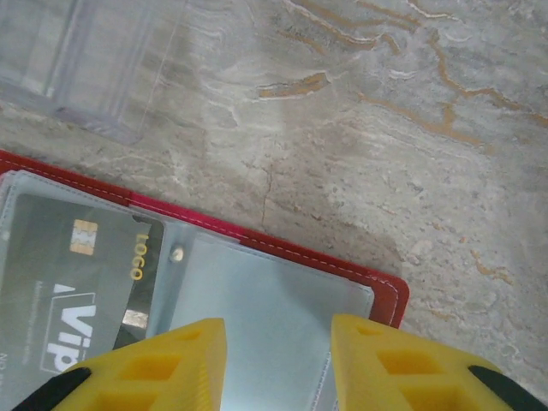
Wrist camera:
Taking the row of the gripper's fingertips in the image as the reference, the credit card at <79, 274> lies above it.
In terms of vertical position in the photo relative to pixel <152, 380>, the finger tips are further up.
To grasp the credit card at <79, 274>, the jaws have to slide left.
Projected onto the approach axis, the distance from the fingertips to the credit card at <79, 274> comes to 23 mm.
